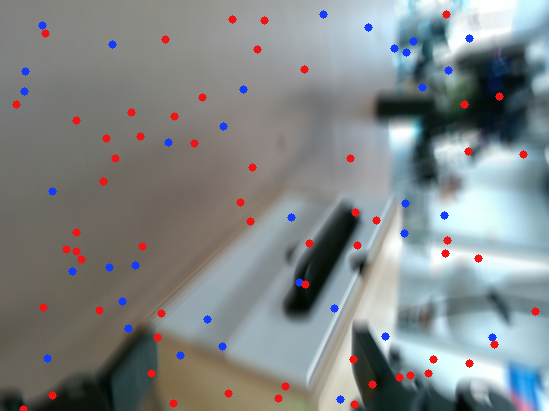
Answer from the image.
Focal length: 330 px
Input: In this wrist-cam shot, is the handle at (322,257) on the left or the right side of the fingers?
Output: right
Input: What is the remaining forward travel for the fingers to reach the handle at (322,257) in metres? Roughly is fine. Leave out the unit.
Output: 0.20
